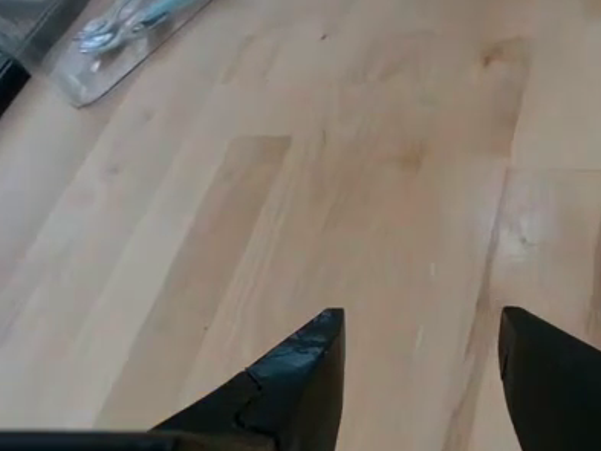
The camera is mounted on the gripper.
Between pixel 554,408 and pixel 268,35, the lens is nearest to pixel 554,408.
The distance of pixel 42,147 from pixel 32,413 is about 9.9 in.
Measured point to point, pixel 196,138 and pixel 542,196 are 9.7 in apart.
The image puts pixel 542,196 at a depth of 8.9 in.
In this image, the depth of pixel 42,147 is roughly 18.3 in.
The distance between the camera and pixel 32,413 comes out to 11.8 in.
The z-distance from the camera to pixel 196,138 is 14.8 in.
